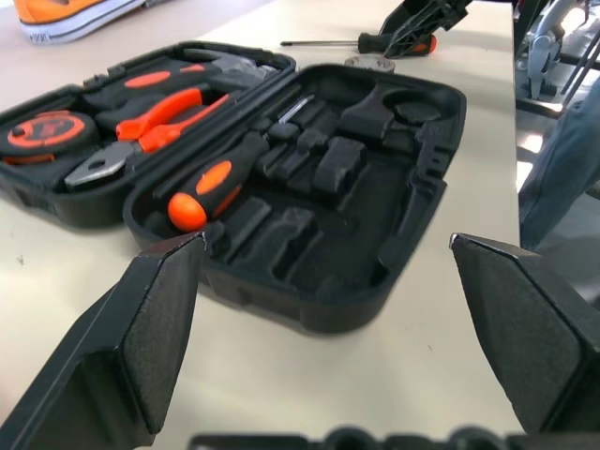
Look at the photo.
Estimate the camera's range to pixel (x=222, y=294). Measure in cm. approx. 16.3 cm
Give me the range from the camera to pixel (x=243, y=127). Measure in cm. approx. 25.1 cm
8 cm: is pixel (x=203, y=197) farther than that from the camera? yep
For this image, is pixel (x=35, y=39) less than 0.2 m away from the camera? nope
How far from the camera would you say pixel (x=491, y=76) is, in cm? approx. 36.3 cm
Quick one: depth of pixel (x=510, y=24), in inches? approx. 20.6 in
